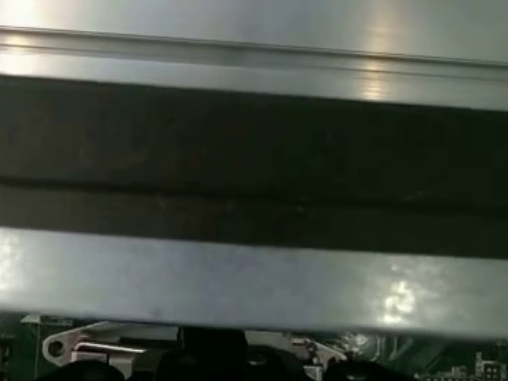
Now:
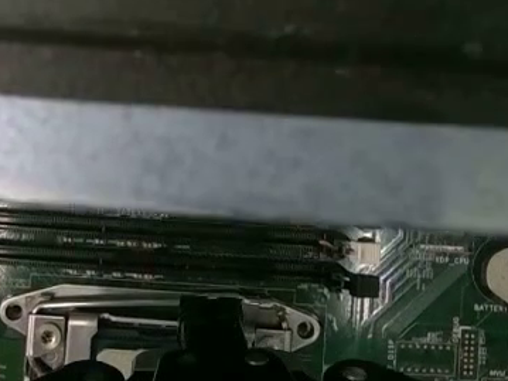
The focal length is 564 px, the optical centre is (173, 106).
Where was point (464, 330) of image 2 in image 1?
[487, 365]
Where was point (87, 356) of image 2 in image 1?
out of view
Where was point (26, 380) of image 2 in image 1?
out of view
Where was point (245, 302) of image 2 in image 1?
[277, 338]
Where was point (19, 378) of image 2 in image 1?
out of view
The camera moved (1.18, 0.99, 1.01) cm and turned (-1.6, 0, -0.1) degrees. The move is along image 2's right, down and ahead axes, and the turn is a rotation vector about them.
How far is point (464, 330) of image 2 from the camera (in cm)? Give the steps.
In image 1: (487, 365)
Lens distortion: too large to triangulate
Estimated depth ≈ 18.3 cm
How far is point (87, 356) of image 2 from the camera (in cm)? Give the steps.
In image 1: out of view, so can't triangulate
Estimated depth ≈ 17.3 cm
